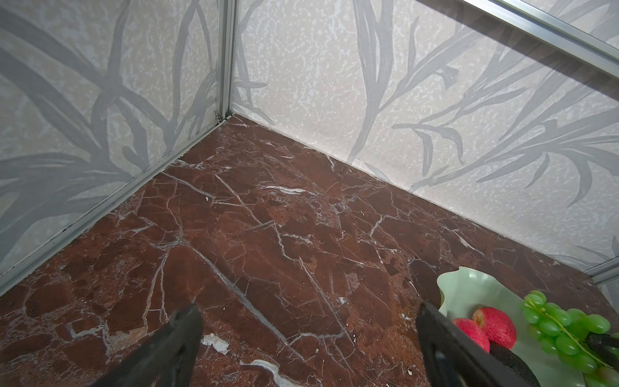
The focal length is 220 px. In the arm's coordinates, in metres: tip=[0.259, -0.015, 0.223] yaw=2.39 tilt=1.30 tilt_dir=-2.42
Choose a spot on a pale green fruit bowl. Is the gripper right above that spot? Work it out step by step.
Pale green fruit bowl: at (469, 288)
Spot straight below the gripper: below the image
Offset right in the image ~ 0.365 m
Offset up in the image ~ 0.134 m
Image right, in the arm's axes = (cos(yaw), sin(yaw)) = (cos(2.39), sin(2.39)) = (-0.731, 0.683)
Image up, in the arm's axes = (-sin(yaw), cos(yaw)) = (-0.683, -0.731)
Move = offset right * image right + offset up * image up = 0.365 * (-0.731, 0.683) + 0.134 * (-0.683, -0.731) = (-0.358, 0.151) m
New position = tip + move = (0.259, -0.015) + (-0.358, 0.151) = (-0.099, 0.136) m
Distance to move = sqrt((-0.358)**2 + 0.151**2) = 0.389 m
Lined up (within 0.02 m)? 0.389 >= 0.02, so no
